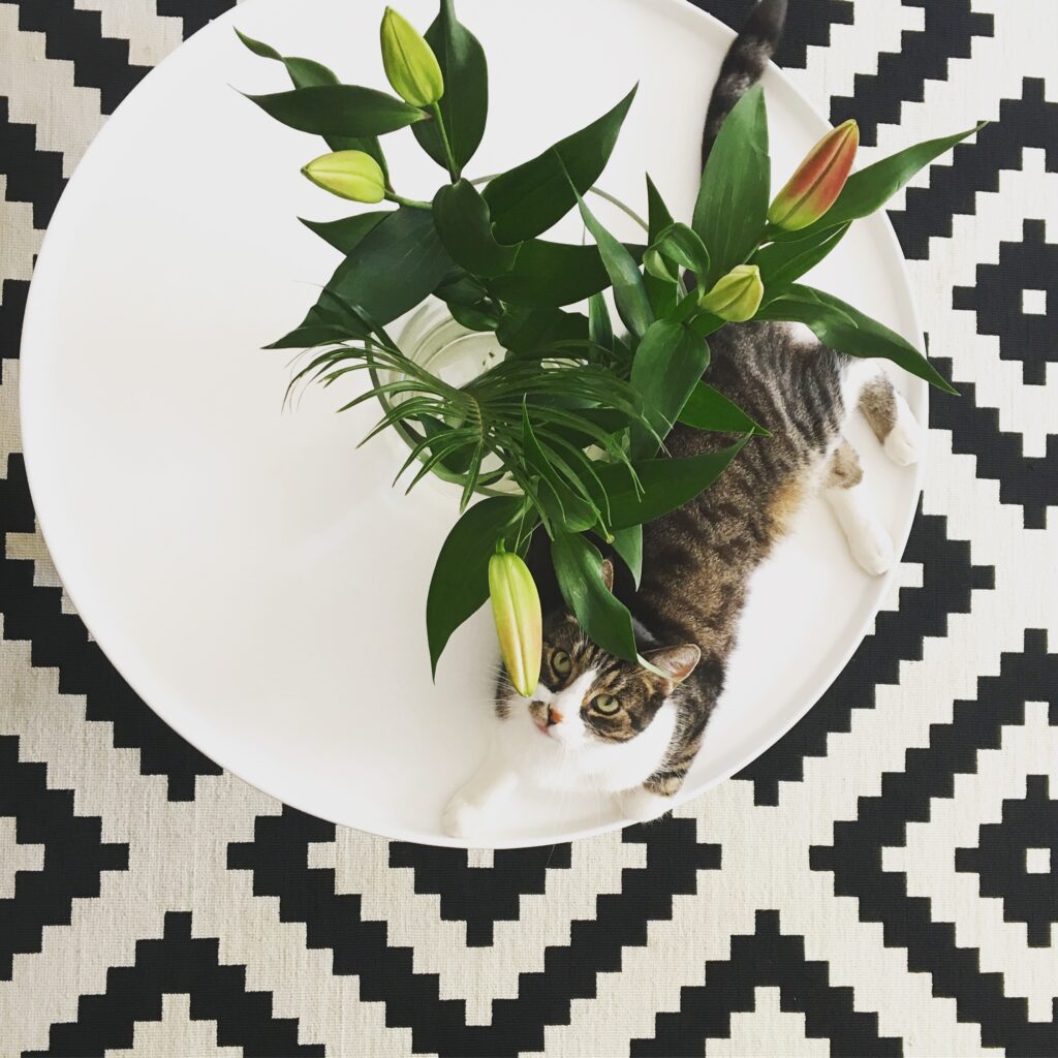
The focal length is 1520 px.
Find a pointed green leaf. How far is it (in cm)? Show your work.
Location: (736, 186)
Edge pixels: (708, 288), (756, 85)
Size in pixels = √((756 − 708)² + (288 − 85)²) = 209 px
Physical size ≈ 9.8 cm
Distance from the camera = focal length × physical size ÷ size in pixels = 1520 × 9.8 ÷ 209 = 71.3 cm
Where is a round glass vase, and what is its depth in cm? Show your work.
Location: (459, 361)
Edge pixels: (411, 446), (589, 189)
Size in pixels = √((589 − 411)² + (446 − 189)²) = 313 px
Physical size ≈ 19.2 cm
Distance from the camera = focal length × physical size ÷ size in pixels = 1520 × 19.2 ÷ 313 = 93.2 cm
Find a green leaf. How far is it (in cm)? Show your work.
Location: (882, 181)
Edge pixels: (777, 236), (986, 122)
Size in pixels = √((986 − 777)² + (236 − 122)²) = 238 px
Physical size ≈ 11.3 cm
Distance from the camera = focal length × physical size ÷ size in pixels = 1520 × 11.3 ÷ 238 = 72.2 cm
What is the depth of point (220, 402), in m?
0.957
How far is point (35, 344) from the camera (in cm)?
94.1
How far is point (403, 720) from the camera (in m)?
0.974
